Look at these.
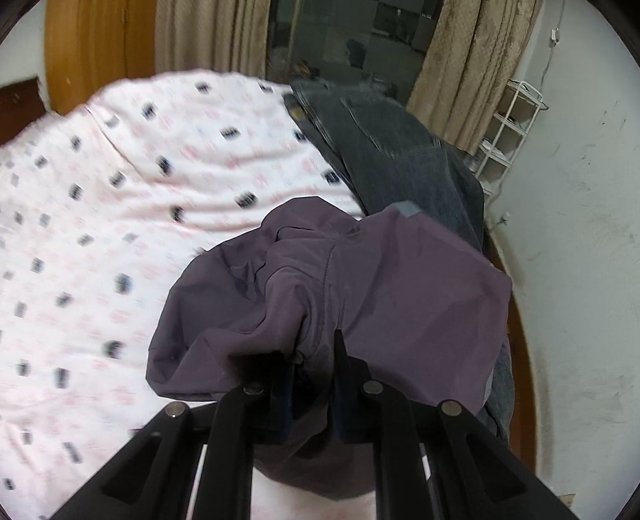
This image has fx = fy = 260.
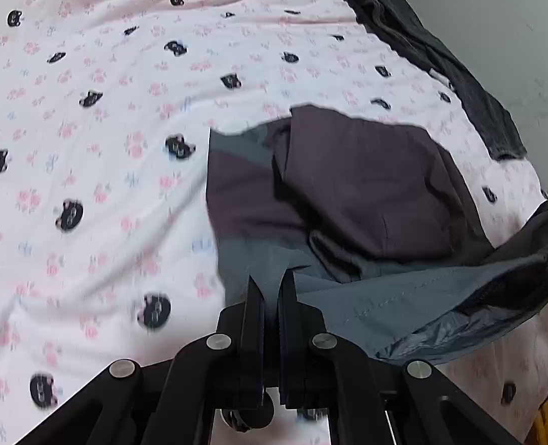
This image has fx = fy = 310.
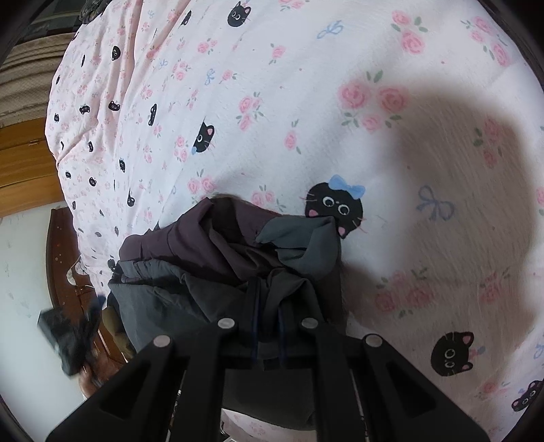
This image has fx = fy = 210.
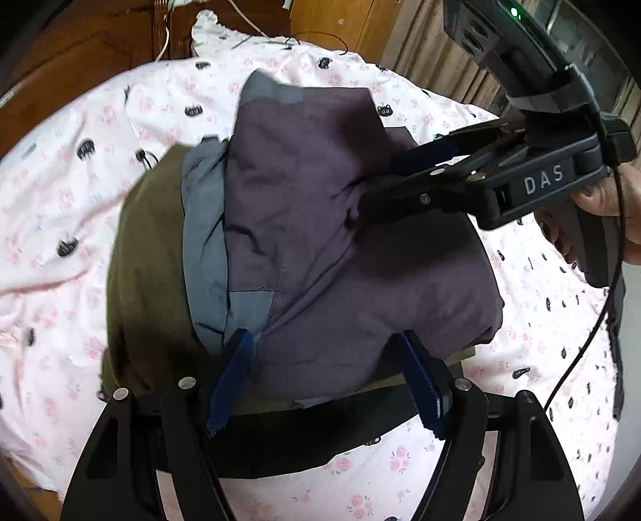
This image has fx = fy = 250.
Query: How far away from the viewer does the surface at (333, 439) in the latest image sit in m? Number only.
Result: 0.145
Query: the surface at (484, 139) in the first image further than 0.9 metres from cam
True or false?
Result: true
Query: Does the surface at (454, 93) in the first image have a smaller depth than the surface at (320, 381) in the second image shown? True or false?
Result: false
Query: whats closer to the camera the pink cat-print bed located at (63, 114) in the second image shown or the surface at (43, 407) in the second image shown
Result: surface at (43, 407) in the second image shown
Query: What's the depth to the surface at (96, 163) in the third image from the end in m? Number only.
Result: 0.266
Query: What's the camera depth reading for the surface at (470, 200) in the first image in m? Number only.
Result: 0.375
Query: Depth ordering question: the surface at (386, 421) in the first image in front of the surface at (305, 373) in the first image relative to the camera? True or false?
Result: true
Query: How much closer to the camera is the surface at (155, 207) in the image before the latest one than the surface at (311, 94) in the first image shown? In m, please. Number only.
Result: 0.191
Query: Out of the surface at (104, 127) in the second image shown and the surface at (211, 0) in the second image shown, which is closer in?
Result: surface at (104, 127) in the second image shown
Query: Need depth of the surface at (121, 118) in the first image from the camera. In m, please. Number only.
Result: 0.333
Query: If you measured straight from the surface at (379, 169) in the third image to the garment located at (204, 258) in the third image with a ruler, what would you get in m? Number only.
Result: 0.116
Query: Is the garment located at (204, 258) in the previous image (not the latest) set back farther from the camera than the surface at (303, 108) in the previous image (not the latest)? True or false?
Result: true
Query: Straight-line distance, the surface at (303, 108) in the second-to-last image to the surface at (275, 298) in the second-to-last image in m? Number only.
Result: 0.094
